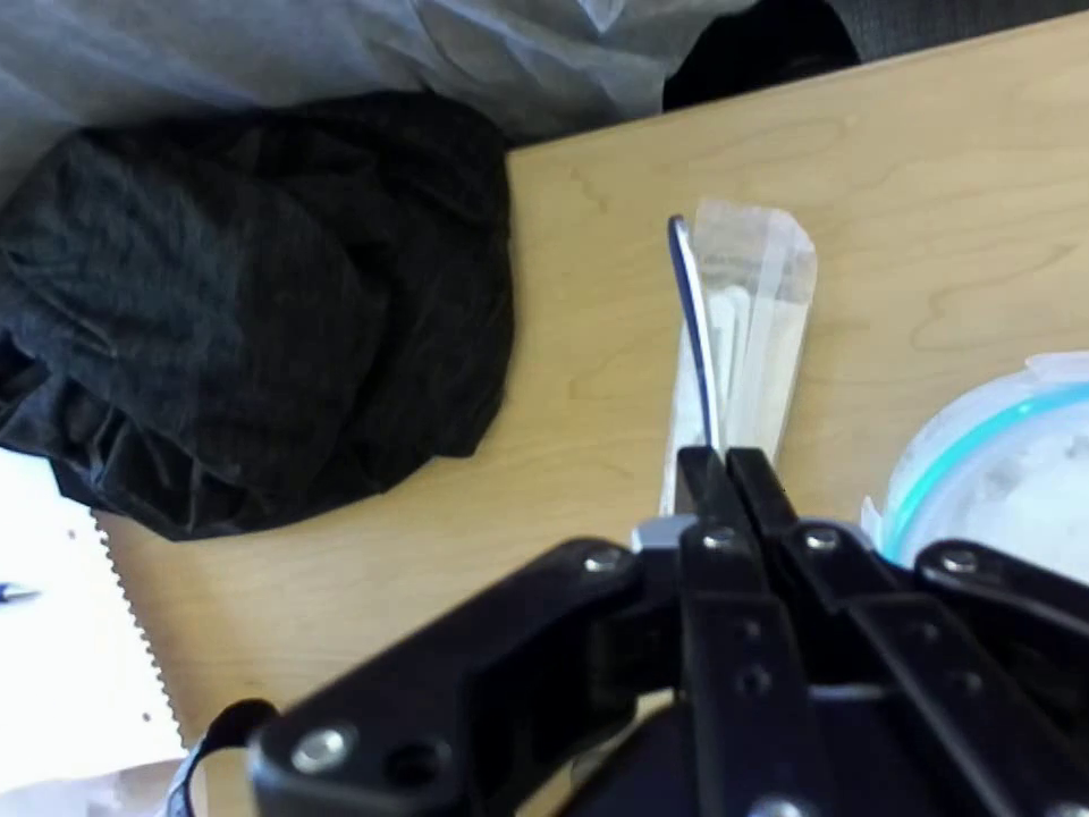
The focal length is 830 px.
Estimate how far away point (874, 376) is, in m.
0.368
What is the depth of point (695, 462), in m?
0.161
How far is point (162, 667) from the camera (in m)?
0.491
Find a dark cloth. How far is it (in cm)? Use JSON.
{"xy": [221, 336], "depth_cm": 32.2}
